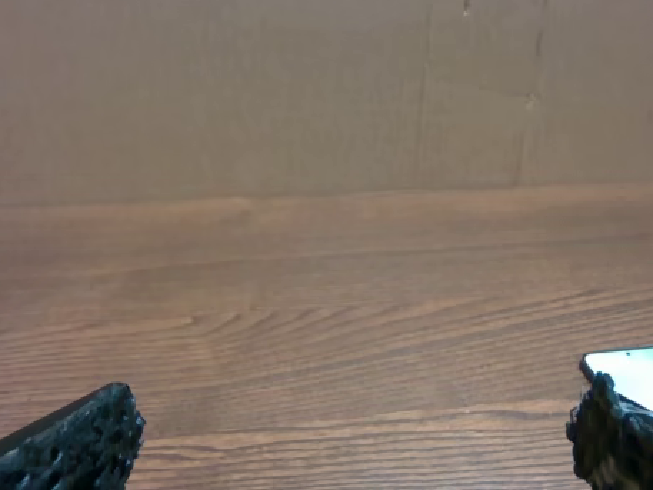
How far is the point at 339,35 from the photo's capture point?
21.20 inches

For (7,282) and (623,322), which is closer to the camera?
(623,322)

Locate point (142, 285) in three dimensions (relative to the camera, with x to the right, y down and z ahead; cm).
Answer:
(-17.0, 3.7, 44.7)

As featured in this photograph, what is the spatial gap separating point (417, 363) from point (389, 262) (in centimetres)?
14.3

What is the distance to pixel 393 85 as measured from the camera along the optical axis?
568mm

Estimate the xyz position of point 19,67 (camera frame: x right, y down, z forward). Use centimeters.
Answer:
(-34.1, -19.8, 54.4)

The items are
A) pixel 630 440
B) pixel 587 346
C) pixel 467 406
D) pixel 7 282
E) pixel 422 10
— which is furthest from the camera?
pixel 422 10

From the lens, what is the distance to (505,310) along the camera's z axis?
1.285 ft

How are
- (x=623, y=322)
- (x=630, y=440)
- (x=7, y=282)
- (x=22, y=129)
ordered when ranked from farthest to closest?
(x=22, y=129), (x=7, y=282), (x=623, y=322), (x=630, y=440)

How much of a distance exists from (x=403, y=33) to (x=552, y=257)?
309mm

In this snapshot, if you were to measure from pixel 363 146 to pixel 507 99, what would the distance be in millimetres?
197

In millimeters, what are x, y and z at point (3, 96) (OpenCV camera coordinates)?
(-367, -170, 559)

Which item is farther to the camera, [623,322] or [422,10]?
[422,10]

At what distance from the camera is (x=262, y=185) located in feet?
2.038

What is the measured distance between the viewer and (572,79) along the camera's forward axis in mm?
573

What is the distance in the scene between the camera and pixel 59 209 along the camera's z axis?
0.602m

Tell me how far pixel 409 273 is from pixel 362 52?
279 mm

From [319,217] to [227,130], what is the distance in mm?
159

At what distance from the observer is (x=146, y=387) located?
0.335 metres

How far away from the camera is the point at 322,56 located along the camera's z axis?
1.801ft

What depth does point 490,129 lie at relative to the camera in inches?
23.61

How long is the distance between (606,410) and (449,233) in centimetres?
44.4
